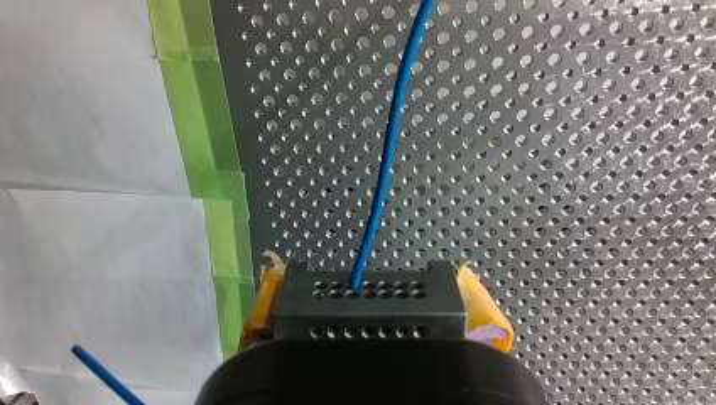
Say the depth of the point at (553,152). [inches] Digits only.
15.9
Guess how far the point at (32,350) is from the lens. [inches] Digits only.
23.2
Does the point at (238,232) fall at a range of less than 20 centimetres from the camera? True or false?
False.
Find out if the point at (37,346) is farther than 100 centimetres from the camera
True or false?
False.
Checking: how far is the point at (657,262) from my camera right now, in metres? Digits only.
0.431
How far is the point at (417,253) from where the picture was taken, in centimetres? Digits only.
45.8
